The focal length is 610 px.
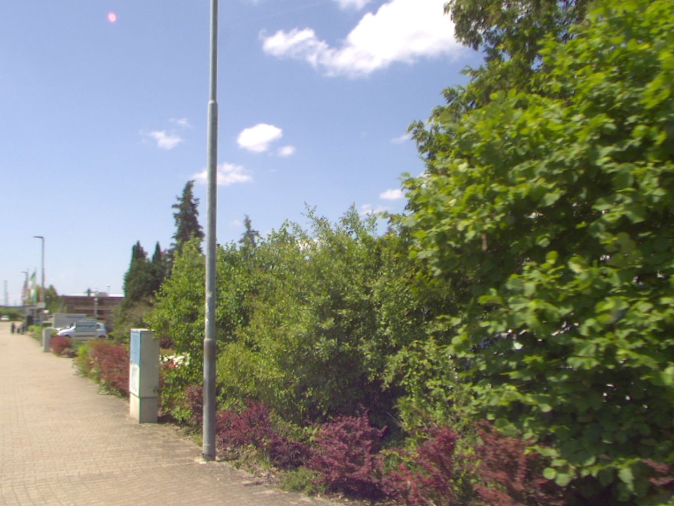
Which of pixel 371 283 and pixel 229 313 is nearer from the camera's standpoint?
pixel 371 283

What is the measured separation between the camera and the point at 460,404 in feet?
17.5

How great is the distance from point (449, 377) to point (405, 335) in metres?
0.66

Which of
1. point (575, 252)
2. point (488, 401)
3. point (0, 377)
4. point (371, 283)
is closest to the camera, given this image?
point (575, 252)

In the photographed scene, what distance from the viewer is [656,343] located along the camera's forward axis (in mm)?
3667

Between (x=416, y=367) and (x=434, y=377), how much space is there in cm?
33

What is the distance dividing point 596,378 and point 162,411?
7852mm

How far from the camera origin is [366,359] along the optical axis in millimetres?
5957

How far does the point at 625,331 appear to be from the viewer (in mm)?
3830

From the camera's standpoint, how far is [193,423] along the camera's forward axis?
26.4 feet

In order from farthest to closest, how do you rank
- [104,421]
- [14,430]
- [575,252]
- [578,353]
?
[104,421]
[14,430]
[575,252]
[578,353]

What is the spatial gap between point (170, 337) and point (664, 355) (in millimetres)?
6229

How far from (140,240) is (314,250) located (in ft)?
89.6

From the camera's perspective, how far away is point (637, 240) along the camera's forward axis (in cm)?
455

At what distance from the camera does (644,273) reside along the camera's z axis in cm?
404

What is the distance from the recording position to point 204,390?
7825mm

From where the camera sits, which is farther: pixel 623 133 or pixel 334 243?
pixel 334 243

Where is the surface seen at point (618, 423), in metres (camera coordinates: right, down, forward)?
(1.77, 1.04, 3.99)

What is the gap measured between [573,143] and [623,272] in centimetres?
87

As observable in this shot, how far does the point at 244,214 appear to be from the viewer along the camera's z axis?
104 ft

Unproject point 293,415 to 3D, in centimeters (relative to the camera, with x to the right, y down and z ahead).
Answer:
(-52, 181, 697)

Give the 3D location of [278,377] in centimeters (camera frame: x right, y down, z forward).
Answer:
(-59, 119, 604)

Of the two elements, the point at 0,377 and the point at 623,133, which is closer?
the point at 623,133
